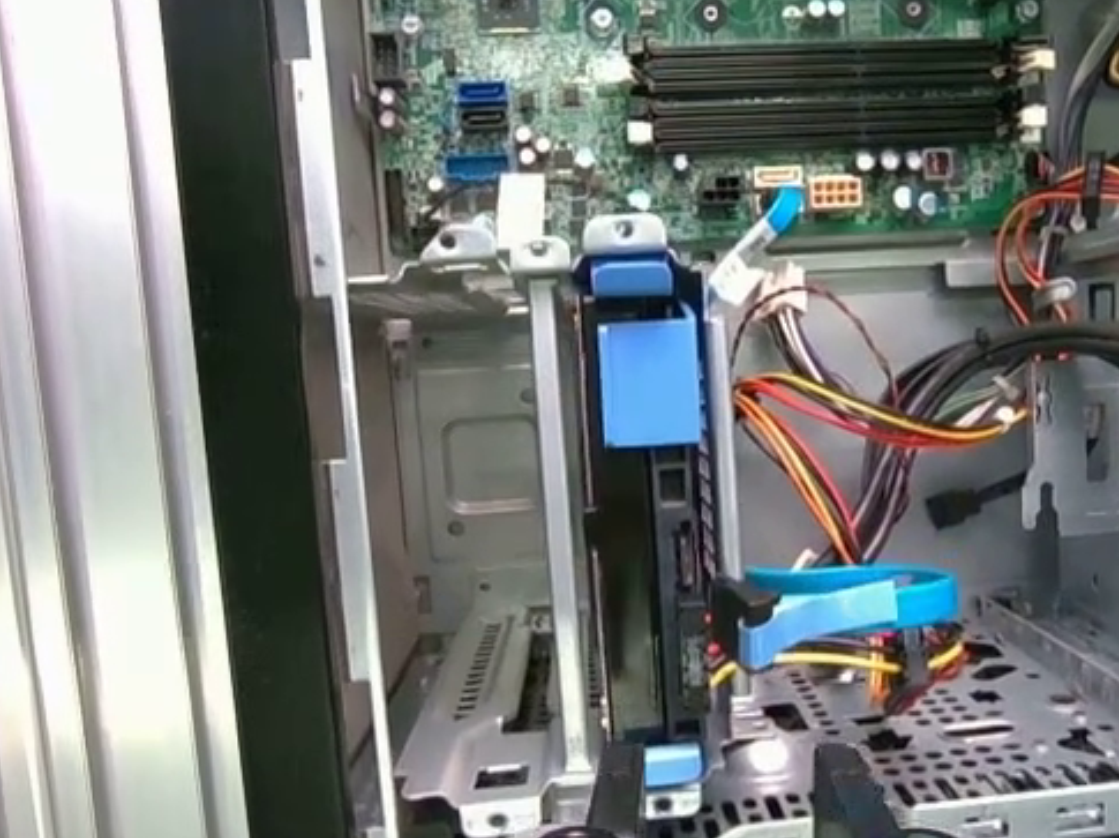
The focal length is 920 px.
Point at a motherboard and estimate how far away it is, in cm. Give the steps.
Pixel: (677, 40)
Edges: (370, 56), (1020, 56)
Apparent size = 1020 - 370 = 650 px
Physical size ≈ 22.9 cm
Distance = focal length * physical size / apparent size = 920 * 22.9 / 650 = 32.4 cm
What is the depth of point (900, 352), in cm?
35.4
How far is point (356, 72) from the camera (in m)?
0.299
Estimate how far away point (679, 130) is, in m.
0.320
